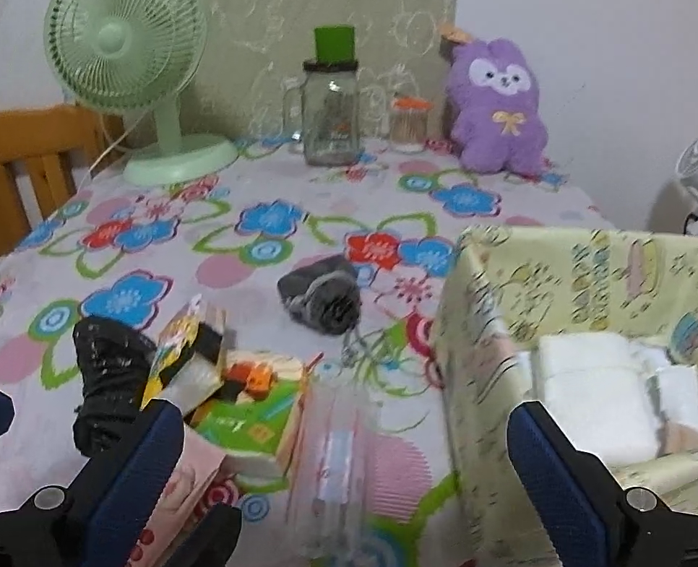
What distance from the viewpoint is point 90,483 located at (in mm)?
73

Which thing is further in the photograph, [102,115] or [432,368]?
[102,115]

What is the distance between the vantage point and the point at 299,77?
0.64 m

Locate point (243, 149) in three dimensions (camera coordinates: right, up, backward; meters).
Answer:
(-0.163, 0.207, -0.655)

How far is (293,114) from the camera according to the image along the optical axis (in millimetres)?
678

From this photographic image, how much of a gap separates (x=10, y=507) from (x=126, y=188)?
0.47 metres

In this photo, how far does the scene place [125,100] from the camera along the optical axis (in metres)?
0.46

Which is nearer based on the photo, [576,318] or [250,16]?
[576,318]

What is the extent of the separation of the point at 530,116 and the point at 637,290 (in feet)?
1.25

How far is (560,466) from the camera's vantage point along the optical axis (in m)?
0.08

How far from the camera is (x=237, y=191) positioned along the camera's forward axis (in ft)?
1.71

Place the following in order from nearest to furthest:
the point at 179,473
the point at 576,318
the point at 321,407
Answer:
the point at 179,473 → the point at 321,407 → the point at 576,318

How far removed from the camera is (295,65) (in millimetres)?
631

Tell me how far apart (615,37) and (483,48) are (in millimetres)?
252

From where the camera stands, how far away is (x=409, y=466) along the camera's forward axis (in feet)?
0.74

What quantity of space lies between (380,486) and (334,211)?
31.2 cm

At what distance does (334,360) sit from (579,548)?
0.23 metres

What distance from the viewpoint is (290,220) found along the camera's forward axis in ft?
1.49

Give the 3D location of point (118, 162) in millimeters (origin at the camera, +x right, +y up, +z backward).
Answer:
(-378, 200, -645)

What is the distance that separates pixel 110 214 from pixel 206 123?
0.28 meters

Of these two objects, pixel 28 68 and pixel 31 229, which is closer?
pixel 28 68

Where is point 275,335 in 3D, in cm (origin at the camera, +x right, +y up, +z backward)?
(-5.2, -3.7, -31.2)

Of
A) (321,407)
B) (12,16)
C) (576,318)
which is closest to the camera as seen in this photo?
(321,407)
